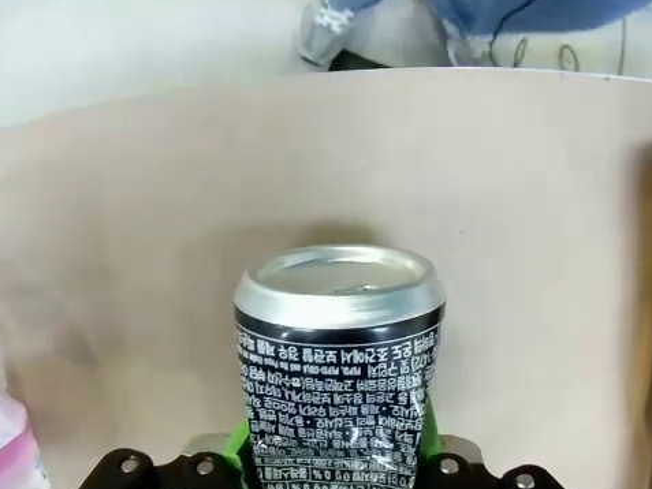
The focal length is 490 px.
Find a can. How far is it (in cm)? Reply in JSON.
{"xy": [338, 321], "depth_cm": 9.2}
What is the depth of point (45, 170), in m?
0.118
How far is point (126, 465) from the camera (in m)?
0.100
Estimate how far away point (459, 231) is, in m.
0.145
